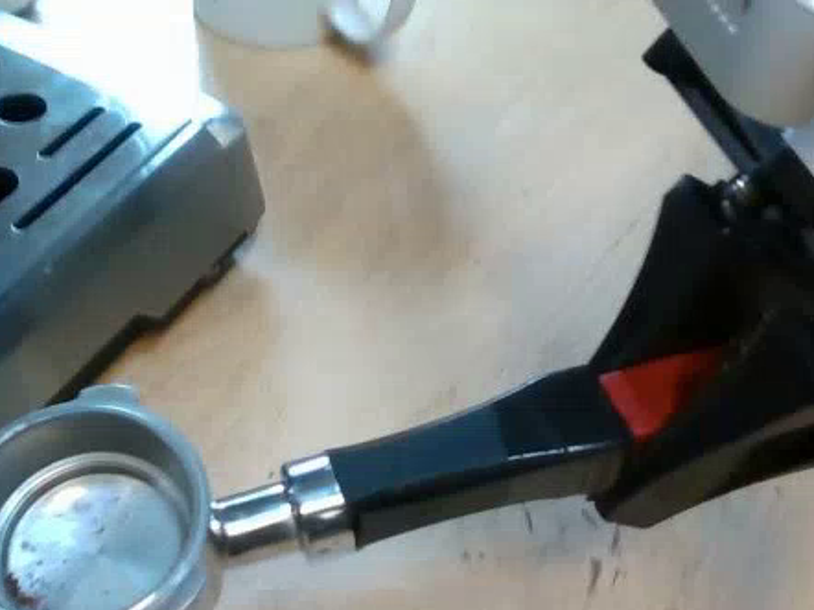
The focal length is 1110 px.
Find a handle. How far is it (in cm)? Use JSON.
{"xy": [549, 441], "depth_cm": 26.7}
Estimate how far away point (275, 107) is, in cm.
49.5
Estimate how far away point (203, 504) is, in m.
0.249
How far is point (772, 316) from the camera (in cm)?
24.3
